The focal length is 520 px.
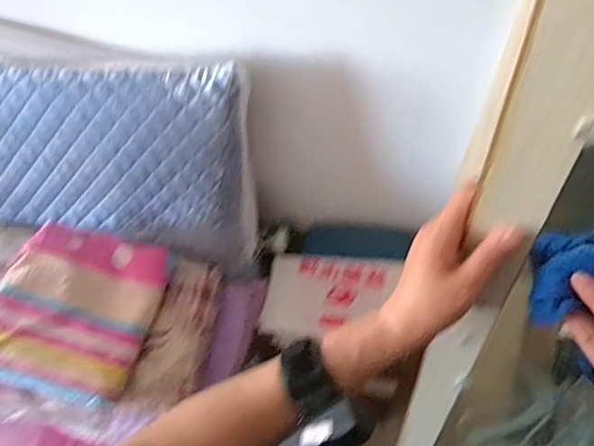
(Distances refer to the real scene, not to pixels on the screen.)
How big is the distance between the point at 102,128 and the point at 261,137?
420 mm

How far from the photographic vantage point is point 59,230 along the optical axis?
3.341 feet

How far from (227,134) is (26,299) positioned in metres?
0.465

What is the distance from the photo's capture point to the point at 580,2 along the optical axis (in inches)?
9.50

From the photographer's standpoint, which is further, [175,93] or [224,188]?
[224,188]

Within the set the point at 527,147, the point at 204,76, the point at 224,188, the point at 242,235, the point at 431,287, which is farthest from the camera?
the point at 242,235

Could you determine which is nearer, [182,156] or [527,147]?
[527,147]

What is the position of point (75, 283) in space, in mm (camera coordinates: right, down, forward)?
(-405, 111, 951)

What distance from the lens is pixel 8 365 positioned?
2.889 ft

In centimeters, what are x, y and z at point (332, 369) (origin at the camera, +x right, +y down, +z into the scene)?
(2.7, 11.1, 39.4)

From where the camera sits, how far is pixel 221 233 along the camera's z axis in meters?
1.085

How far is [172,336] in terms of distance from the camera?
0.982 meters

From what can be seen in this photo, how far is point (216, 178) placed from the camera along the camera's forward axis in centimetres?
101.7

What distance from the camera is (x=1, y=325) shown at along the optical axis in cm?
89.0

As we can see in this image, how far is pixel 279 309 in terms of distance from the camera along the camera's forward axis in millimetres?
1221

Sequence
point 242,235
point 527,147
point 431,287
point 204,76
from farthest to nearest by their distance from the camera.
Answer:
point 242,235
point 204,76
point 431,287
point 527,147

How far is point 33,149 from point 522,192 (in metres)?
0.945

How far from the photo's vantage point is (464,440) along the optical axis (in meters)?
0.679

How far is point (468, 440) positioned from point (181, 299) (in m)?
0.580

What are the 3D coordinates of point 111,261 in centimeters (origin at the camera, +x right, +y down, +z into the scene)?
(-36.1, 7.5, 101.3)

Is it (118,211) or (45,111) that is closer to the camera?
(45,111)

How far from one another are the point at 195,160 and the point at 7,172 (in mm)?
386

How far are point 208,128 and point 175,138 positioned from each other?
65mm
